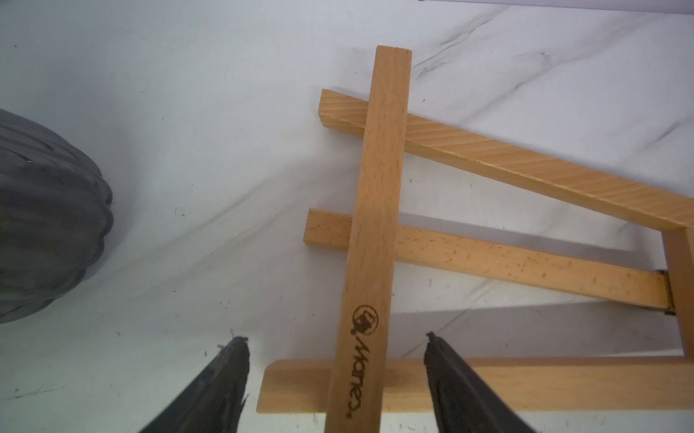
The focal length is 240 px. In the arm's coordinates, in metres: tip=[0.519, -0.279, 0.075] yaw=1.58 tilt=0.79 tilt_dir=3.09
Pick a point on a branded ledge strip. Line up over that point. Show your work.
Branded ledge strip: at (369, 225)
Going straight down, the gripper lands at: (342, 350)
Offset right in the picture ≈ 0.012 m
Offset up in the picture ≈ 0.048 m
Picture right, in the arm's axes = (cos(yaw), sin(yaw)) = (cos(1.58), sin(1.58)) = (-0.009, 1.000)
Picture up, in the arm's axes = (-sin(yaw), cos(yaw)) = (-1.000, -0.009)
Move = offset right × picture right + offset up × picture up = 0.012 × (-0.009, 1.000) + 0.048 × (-1.000, -0.009) = (-0.048, 0.012) m
Goal = tip + move = (0.519, -0.279) + (-0.048, 0.012) = (0.471, -0.267) m
Distance to move = √((-0.048)² + 0.012²) = 0.049 m
Lined up before the move (within 0.02 m)? 0.049 ≥ 0.02, so no
